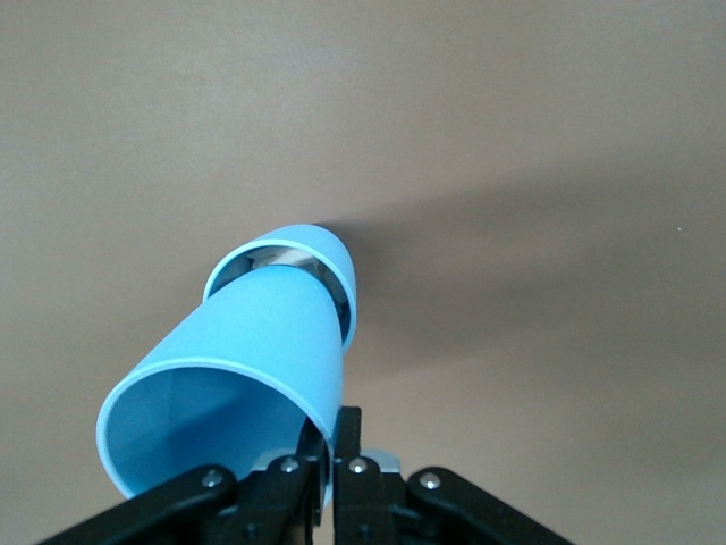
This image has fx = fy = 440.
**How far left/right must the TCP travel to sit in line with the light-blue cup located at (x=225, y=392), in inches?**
2.1 inches to the left

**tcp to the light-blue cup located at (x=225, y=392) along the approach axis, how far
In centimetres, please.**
3.4 centimetres

